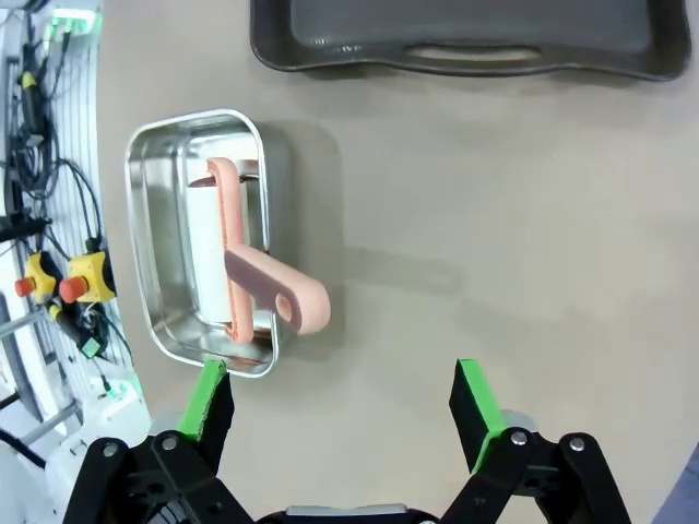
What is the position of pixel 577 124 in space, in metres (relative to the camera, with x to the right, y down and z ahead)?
(0.142, -0.090, 0.209)

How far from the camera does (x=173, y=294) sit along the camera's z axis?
319 millimetres

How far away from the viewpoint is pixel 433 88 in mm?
234

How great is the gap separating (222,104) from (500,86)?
20.7cm

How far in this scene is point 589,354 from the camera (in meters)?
0.24

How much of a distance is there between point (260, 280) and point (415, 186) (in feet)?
0.39

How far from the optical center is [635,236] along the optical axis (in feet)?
0.70

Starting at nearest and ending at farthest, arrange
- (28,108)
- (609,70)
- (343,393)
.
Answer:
(609,70) < (343,393) < (28,108)

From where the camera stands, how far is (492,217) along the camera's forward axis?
24.4 centimetres

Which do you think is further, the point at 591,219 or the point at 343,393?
the point at 343,393

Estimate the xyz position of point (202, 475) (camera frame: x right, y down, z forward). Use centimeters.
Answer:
(-3.4, 4.7, 7.8)

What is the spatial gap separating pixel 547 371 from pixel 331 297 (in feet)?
0.56

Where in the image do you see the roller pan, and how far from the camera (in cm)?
[165,209], 30.4 cm

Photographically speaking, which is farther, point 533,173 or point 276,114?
point 276,114

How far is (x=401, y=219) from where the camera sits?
0.27 metres

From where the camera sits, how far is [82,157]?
1.828ft

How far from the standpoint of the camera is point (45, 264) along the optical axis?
651 millimetres

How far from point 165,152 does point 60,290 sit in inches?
15.92
